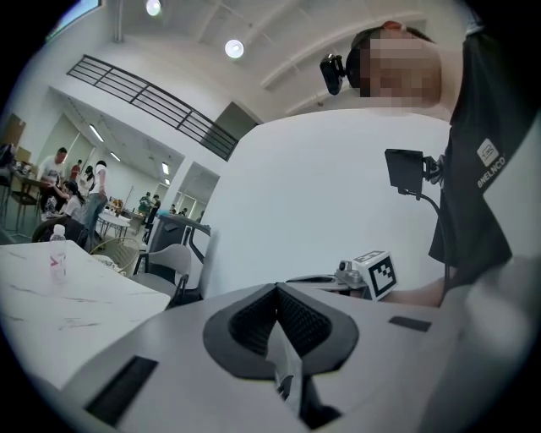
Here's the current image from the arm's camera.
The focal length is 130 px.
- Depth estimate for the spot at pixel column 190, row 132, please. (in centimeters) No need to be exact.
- Maybe 251cm.
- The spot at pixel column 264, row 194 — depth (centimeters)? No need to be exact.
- 133cm, roughly.
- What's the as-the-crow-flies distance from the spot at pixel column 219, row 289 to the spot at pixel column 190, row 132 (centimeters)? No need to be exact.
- It's about 354cm.
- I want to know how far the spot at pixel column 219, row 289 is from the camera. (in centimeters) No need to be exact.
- About 126cm.
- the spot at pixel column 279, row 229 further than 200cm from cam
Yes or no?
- No.
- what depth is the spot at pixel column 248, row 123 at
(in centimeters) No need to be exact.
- 361cm or so.
